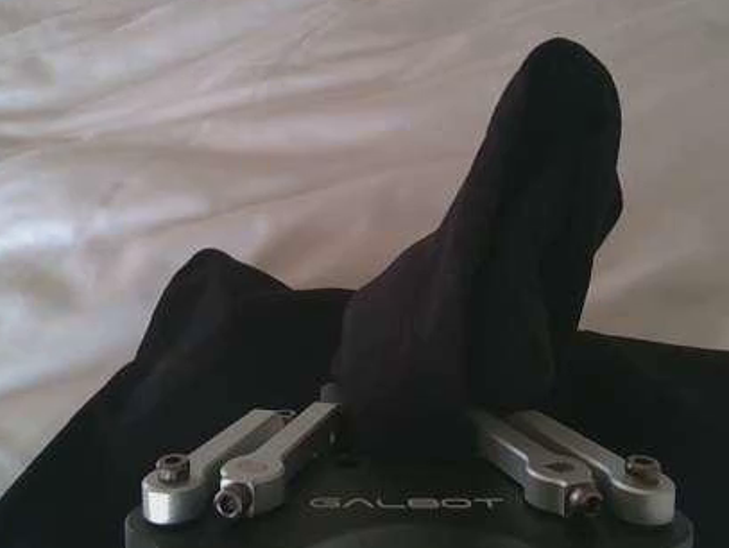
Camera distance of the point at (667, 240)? 14 inches
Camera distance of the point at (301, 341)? 12 inches
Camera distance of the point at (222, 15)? 24 inches
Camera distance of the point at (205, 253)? 14 inches
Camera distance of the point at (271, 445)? 6 inches
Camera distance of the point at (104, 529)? 10 inches
